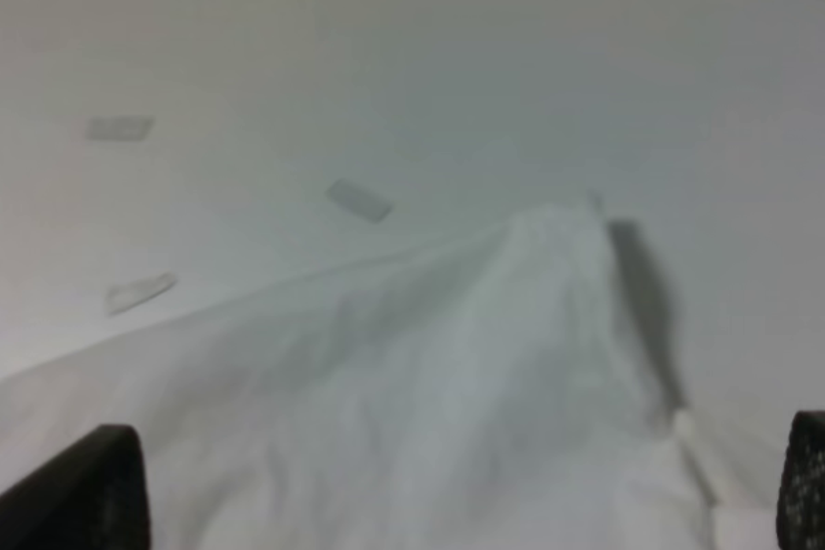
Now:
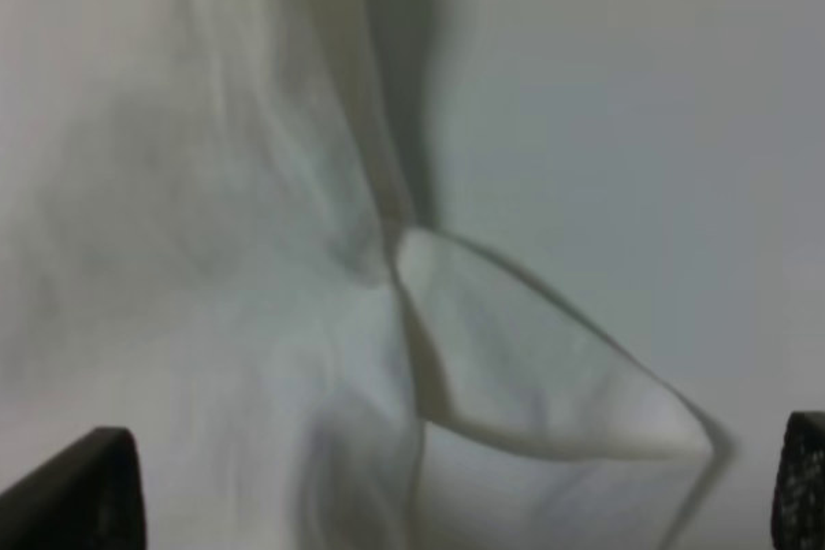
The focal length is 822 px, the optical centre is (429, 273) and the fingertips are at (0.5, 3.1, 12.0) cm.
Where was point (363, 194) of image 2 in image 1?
[652, 390]
